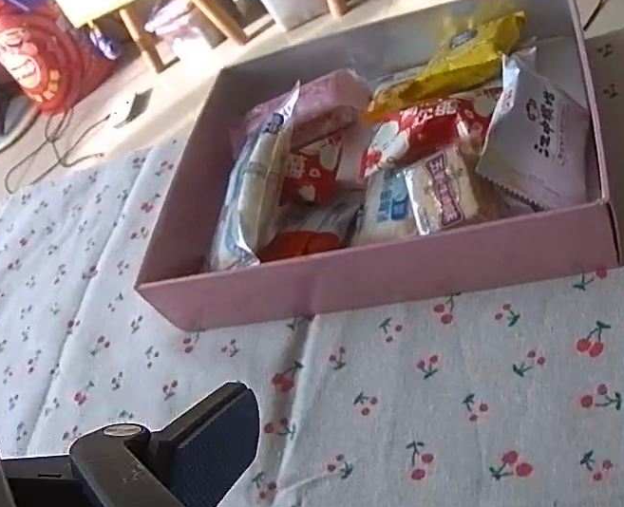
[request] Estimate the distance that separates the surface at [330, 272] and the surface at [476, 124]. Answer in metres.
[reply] 0.102 m
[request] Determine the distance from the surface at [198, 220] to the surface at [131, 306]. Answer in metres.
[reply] 0.073 m
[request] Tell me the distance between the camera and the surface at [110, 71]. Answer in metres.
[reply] 1.586 m
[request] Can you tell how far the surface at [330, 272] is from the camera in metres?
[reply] 0.337 m
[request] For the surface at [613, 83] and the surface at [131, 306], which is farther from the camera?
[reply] the surface at [131, 306]
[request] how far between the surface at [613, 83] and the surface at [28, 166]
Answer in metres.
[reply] 1.419 m
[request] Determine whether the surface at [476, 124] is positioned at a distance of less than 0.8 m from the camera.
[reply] yep
